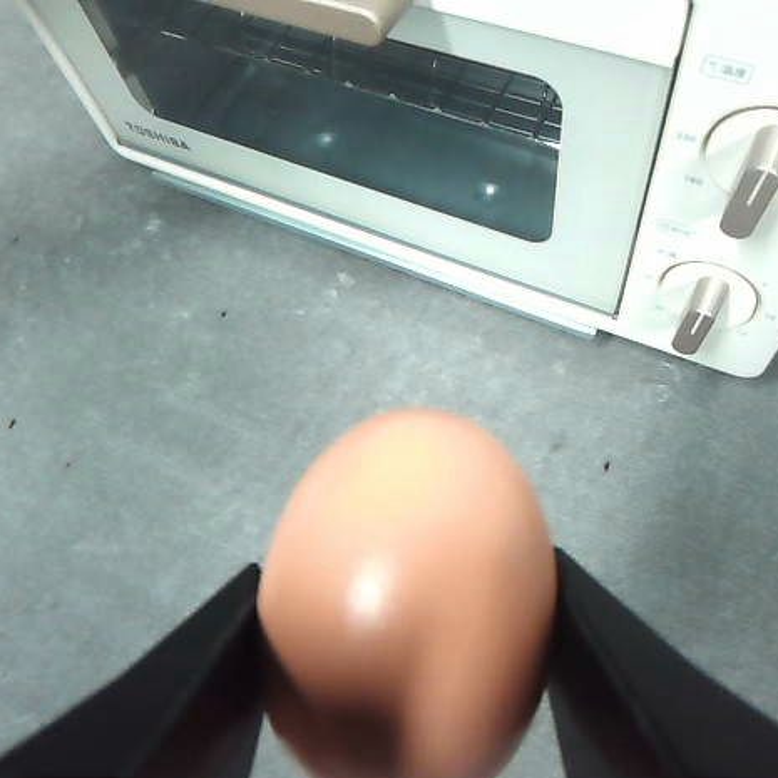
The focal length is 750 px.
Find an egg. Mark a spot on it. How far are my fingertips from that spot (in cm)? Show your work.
Where the fingertips would meet: at (407, 580), depth ≈ 12.3 cm
Egg: at (409, 586), depth ≈ 8.7 cm
Forward = object depth − fingertip depth = 8.7 − 12.3 = -3.6 cm
Right of the fingertips ≈ 0.0 cm
Down from the fingertips ≈ -0.8 cm
Straight-line distance = √(forward² + right² + down²) = √((-3.6)² + 0.0² + (-0.8)²) = 3.7 cm
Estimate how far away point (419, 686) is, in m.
0.085
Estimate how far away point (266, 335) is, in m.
0.403
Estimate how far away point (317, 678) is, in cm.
8.8
